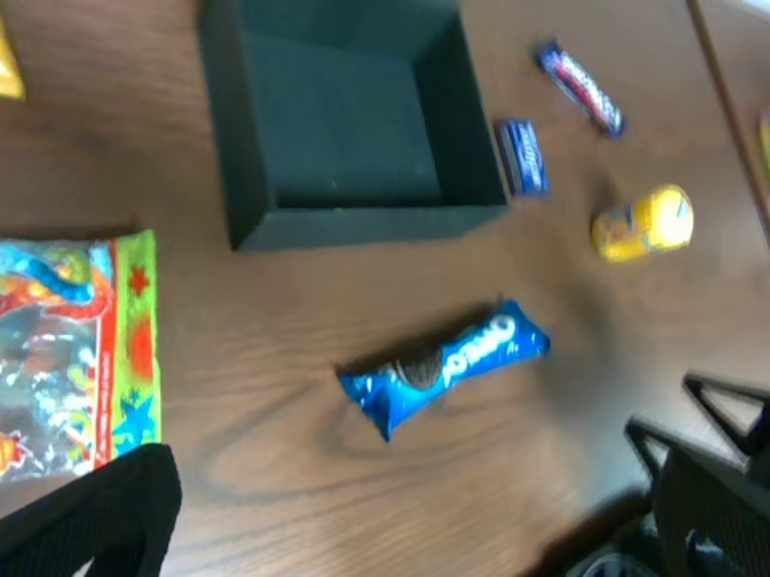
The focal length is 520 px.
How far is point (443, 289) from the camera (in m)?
0.457
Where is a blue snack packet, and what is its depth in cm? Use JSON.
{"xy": [397, 390], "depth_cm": 35.9}
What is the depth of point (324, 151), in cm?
42.1
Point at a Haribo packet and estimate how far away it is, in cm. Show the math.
Position in the image: (29, 369)
Edges: (28, 241), (28, 478)
Apparent span = 478 - 241 = 237 px
True span ≈ 12.5 cm
Depth = focal length · true span / apparent span = 520 · 12.5 / 237 = 27.4 cm
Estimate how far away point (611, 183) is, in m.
0.636
